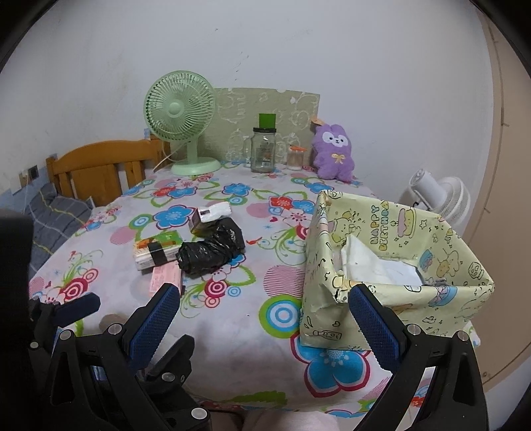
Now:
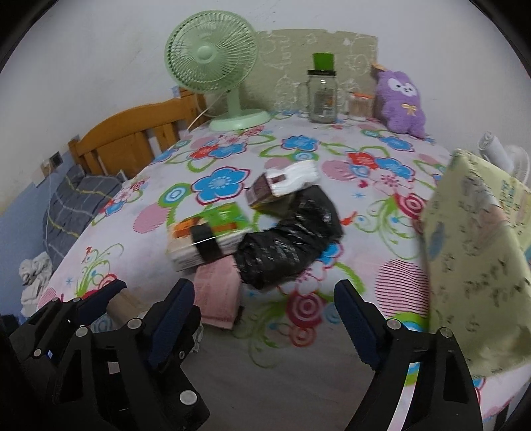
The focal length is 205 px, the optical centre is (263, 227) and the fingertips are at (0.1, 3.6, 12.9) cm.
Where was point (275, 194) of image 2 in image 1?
[202, 221]
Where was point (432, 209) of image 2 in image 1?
[311, 231]
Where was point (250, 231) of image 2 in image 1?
[185, 242]
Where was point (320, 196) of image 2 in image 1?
[230, 224]
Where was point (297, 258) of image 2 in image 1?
[211, 257]
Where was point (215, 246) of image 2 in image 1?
[162, 254]
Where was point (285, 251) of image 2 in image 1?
[205, 253]
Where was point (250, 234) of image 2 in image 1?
[185, 243]
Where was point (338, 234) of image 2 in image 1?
[240, 247]
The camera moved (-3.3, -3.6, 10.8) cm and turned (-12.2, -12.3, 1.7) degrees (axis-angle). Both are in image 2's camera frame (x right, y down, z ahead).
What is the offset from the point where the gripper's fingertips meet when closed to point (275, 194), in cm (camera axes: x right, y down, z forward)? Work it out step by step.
Same point in image 1: (202, 221)
Lens distortion: too large to triangulate
Estimated depth ≈ 15.9 cm
Right of the camera = (x - centre x) × depth / focal length = (275 - 263) × 15.9 / 205 = 0.9 cm
Down from the camera = (y - centre y) × depth / focal length = (194 - 227) × 15.9 / 205 = -2.6 cm
From the fingertips = (right, down, depth) - fingertips = (0.9, -2.6, 15.9) - (0.1, 3.6, 12.9) = (0.8, -6.2, 3.0) cm
If I closed now, would that point be between the fingertips? no
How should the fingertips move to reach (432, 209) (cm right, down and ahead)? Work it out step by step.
Same point in image 1: (311, 231)
Lens distortion: too large to triangulate
Estimated depth ≈ 14.0 cm
Right of the camera ≈ 15.5 cm
Down from the camera ≈ -1.6 cm
From the fingertips = (right, down, depth) - fingertips = (15.5, -1.6, 14.0) - (0.1, 3.6, 12.9) = (15.4, -5.2, 1.1) cm
If I closed now, would that point be between the fingertips? no
